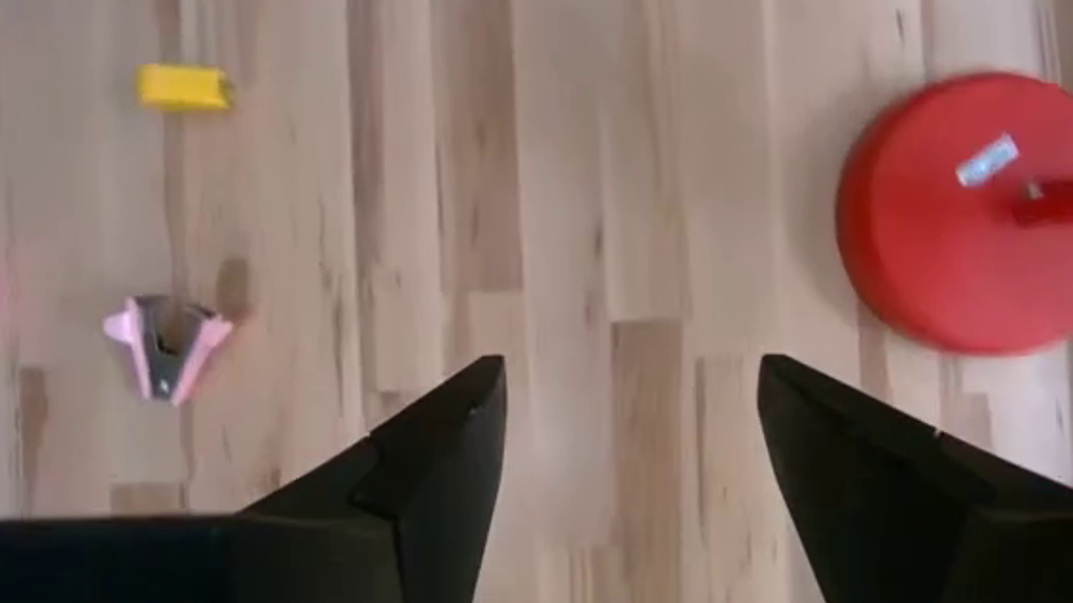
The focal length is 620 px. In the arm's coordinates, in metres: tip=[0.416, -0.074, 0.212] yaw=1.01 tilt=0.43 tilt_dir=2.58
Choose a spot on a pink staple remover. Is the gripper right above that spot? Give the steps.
Pink staple remover: at (165, 366)
Spot straight below the gripper: (602, 338)
Error right in the picture ≈ -0.220 m
Error up in the picture ≈ -0.014 m
Picture right, in the arm's axes = (cos(yaw), sin(yaw)) = (cos(1.01), sin(1.01)) = (0.532, 0.847)
Picture up, in the arm's axes = (-sin(yaw), cos(yaw)) = (-0.847, 0.532)
Move = error right * picture right + error up * picture up = -0.220 * (0.532, 0.847) + (-0.014) * (-0.847, 0.532) = (-0.105, -0.194) m
Target = tip + move = (0.416, -0.074) + (-0.105, -0.194) = (0.311, -0.268) m
Distance to move = sqrt((-0.105)^2 + (-0.194)^2) = 0.221 m
Lined up (within 0.02 m)? 0.221 >= 0.02, so no
